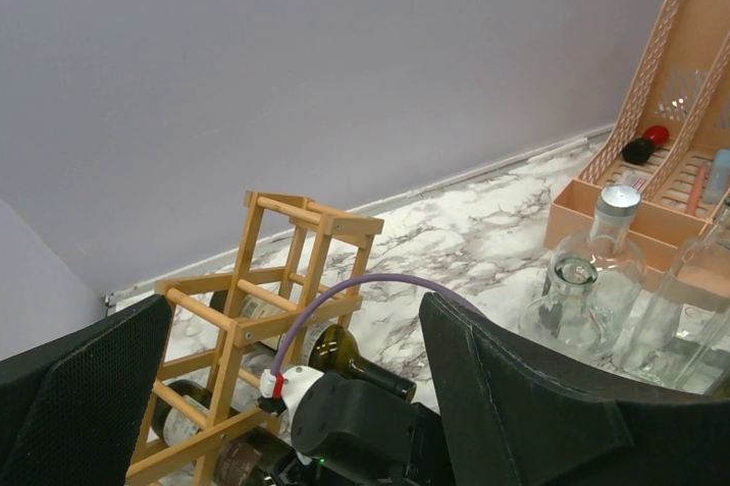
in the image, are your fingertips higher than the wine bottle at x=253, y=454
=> Yes.
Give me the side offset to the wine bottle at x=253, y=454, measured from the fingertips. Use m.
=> Around 0.057 m to the left.
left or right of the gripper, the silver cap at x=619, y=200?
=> For the silver cap at x=619, y=200, it's right.
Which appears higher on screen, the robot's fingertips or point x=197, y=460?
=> In the image, the robot's fingertips appear higher than point x=197, y=460.
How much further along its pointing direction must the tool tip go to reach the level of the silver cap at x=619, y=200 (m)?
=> 0.210 m along the approach axis.
